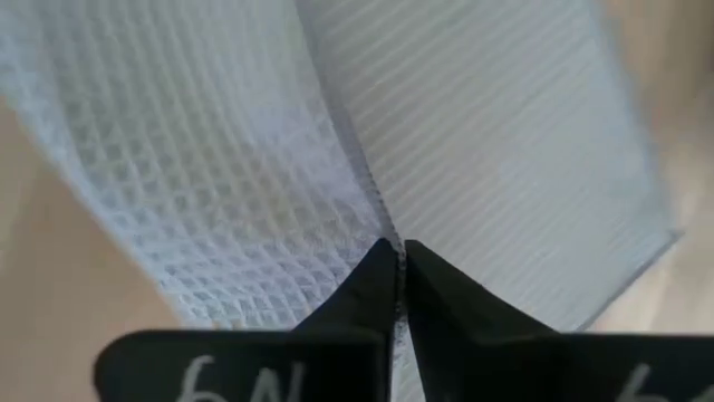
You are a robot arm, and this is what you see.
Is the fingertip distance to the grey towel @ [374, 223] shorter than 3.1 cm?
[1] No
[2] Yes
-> [1] No
